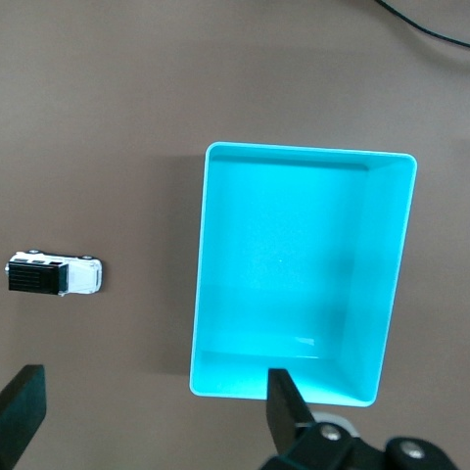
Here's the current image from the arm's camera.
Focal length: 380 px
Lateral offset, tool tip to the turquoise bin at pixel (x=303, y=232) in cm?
18.6 cm to the right.
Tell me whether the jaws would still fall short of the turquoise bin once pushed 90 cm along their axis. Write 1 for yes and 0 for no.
0
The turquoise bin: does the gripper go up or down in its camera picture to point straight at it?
Up.
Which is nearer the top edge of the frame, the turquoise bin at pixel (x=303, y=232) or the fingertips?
The turquoise bin at pixel (x=303, y=232).
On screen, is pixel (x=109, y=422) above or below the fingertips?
Below.
